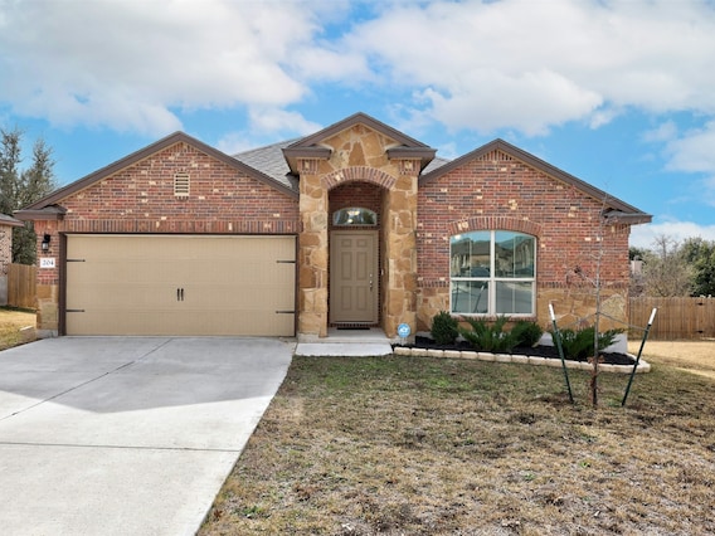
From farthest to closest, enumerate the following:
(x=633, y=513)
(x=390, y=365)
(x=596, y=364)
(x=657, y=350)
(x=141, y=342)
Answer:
1. (x=657, y=350)
2. (x=141, y=342)
3. (x=390, y=365)
4. (x=596, y=364)
5. (x=633, y=513)

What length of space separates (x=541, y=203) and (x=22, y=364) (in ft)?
34.0

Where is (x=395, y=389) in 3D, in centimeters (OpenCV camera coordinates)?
(53, 168, 717)

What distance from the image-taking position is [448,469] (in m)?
4.31

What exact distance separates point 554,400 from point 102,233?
946 cm

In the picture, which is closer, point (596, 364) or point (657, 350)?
point (596, 364)

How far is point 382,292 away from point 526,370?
13.9ft

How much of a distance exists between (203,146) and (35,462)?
7.85m

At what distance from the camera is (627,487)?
163 inches

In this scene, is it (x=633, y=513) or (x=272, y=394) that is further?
(x=272, y=394)

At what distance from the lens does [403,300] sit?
34.7 ft

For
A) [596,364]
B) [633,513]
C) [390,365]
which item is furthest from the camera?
[390,365]

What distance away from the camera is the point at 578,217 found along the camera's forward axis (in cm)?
1126

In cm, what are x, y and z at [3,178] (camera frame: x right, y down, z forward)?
(-1940, -493, 2766)

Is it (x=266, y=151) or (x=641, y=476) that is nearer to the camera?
(x=641, y=476)

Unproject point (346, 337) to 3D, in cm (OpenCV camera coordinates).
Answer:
(-23, 145, 1075)

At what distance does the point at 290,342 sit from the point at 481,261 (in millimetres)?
4435

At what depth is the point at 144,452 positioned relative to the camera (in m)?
4.50

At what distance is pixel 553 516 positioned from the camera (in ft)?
11.8

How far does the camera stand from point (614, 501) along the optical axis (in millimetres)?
3876

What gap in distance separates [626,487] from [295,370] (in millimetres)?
5107

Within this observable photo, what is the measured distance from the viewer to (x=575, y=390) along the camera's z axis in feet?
24.7

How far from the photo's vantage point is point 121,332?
11165 mm
